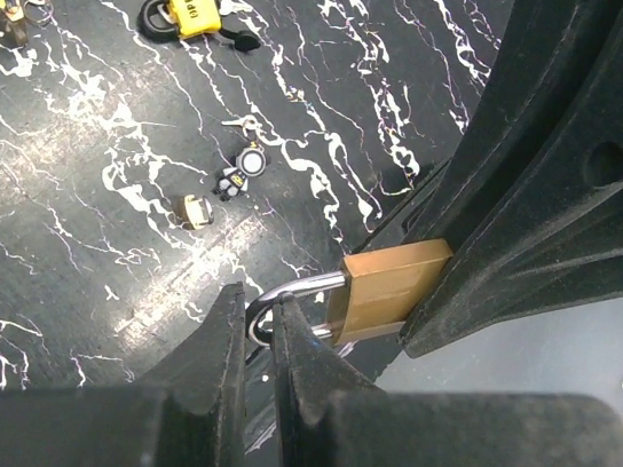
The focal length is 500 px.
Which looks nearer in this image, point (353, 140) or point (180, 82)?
point (180, 82)

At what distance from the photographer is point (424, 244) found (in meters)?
0.14

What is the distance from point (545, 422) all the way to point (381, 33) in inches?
22.09

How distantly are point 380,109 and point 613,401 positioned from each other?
1.785ft

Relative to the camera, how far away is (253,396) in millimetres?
469

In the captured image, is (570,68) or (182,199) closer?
(570,68)

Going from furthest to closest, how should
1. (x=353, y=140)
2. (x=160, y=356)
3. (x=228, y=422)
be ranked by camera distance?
(x=353, y=140)
(x=160, y=356)
(x=228, y=422)

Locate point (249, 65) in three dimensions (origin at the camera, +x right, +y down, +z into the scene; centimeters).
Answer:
(-6.0, -15.9, 46.7)

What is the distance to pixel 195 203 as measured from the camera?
0.41m

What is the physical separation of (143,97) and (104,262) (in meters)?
0.15

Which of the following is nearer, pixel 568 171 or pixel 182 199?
pixel 568 171

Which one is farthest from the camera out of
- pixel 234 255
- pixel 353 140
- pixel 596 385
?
pixel 596 385

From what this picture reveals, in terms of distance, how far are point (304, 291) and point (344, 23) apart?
45.2 centimetres

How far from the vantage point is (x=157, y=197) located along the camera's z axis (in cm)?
42.4

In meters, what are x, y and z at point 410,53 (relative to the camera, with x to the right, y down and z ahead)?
(0.108, -0.200, 0.561)

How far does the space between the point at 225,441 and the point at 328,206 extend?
0.46 meters

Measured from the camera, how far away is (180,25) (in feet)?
1.37

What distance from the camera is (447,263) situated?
140 millimetres

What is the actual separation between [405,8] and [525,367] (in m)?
0.46

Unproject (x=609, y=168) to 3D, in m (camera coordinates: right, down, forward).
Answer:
(0.060, -0.013, 0.105)

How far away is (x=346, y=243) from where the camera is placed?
20.43 inches

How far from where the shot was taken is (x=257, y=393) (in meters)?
0.47

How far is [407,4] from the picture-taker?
0.56m
